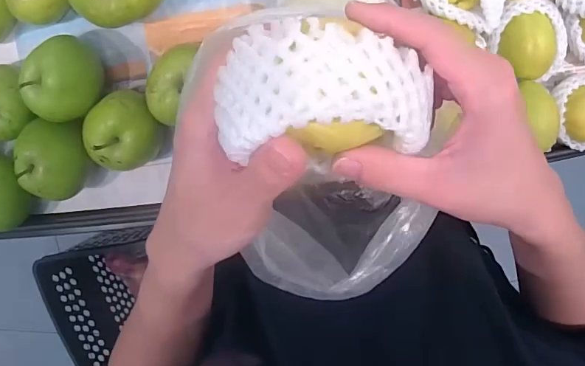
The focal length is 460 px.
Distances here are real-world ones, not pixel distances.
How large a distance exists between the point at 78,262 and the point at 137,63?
2.773ft

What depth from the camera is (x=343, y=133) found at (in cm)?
20.0

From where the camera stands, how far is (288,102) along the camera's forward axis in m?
0.18

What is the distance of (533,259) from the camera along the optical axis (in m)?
0.27

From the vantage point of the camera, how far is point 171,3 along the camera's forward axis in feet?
1.27

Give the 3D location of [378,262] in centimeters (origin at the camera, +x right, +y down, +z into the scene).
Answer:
(4.6, 4.4, 24.5)

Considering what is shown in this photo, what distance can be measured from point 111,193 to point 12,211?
11.1 centimetres

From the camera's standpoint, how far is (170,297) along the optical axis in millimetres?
268

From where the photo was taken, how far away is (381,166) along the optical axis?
21.2 cm

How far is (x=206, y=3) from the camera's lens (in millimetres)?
390

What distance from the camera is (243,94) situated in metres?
0.18

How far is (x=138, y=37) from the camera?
0.40 m

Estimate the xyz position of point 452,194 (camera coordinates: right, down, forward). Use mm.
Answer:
(78, 7, 214)

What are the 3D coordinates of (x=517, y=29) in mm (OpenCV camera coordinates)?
(199, -133, 353)
